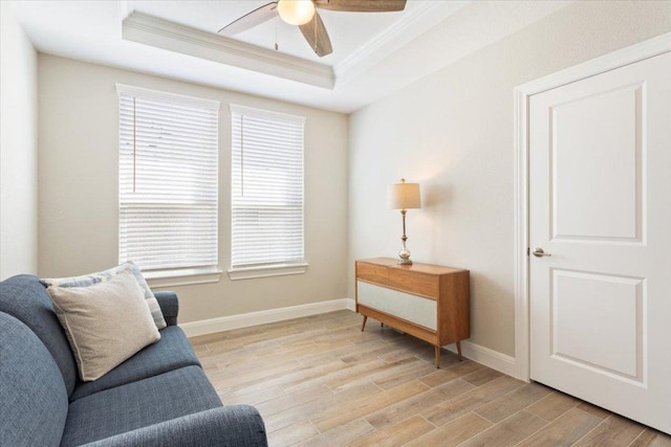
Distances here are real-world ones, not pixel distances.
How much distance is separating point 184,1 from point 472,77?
236cm

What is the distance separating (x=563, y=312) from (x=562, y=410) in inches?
24.1

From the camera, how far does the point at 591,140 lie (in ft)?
6.88

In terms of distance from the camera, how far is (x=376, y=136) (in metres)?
3.97

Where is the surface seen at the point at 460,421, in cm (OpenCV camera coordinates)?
(75, 119, 197)

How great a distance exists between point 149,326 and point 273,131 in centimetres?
270

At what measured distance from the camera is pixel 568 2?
215 cm

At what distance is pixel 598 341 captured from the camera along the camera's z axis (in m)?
2.08

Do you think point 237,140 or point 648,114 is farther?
point 237,140

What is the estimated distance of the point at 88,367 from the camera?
4.90ft

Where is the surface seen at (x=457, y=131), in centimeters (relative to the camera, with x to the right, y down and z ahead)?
(110, -83, 295)

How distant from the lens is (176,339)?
6.37 ft

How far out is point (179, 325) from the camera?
333 centimetres

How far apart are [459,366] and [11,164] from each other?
3.57 meters

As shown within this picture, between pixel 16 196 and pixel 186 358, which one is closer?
pixel 186 358

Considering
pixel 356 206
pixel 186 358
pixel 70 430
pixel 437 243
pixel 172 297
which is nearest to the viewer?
pixel 70 430

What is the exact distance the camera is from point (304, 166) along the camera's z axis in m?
4.14

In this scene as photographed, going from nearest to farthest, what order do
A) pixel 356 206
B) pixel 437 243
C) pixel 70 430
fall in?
pixel 70 430 < pixel 437 243 < pixel 356 206

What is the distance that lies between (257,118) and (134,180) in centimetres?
145

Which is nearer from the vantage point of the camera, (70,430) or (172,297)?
(70,430)

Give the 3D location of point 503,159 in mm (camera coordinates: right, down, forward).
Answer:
(1318, -501, 2572)

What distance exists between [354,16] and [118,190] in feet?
8.55

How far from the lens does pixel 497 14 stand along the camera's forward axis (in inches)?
90.1
